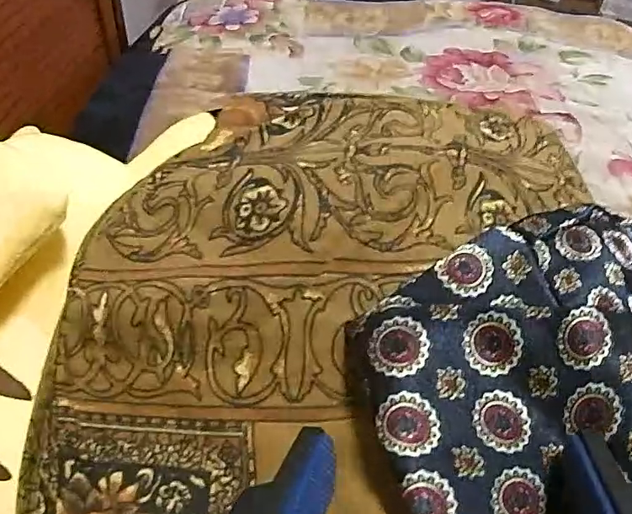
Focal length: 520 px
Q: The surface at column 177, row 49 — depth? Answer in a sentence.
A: That's 35.6 inches.
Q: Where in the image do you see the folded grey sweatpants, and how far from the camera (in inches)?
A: I can't see the folded grey sweatpants here.
